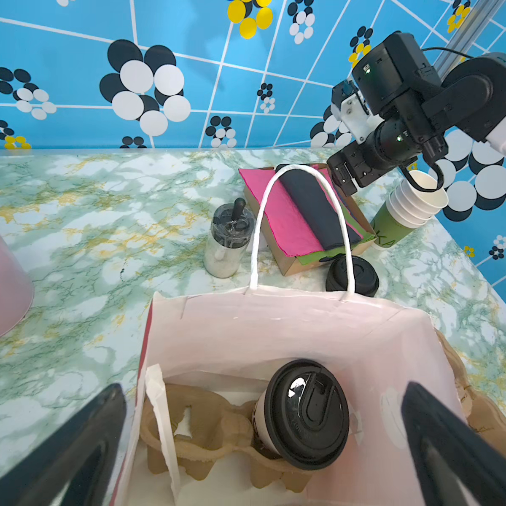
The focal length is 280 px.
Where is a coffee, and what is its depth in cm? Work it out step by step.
Position in the image: (304, 414)
Opposite edges: (263, 412), (349, 417)
Size in the image = sqrt((349 - 263)**2 + (417 - 412)**2) = 86 px
Real size ~ 8.5 cm
Distance from the camera = focal length * real size / size in the image = 280 * 8.5 / 86 = 27.7 cm
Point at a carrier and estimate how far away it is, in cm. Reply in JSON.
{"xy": [203, 420], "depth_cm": 34.2}
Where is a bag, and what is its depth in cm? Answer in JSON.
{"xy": [277, 323], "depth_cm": 23.4}
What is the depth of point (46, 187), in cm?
47.8
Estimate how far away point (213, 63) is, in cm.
54.6
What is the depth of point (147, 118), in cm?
57.7
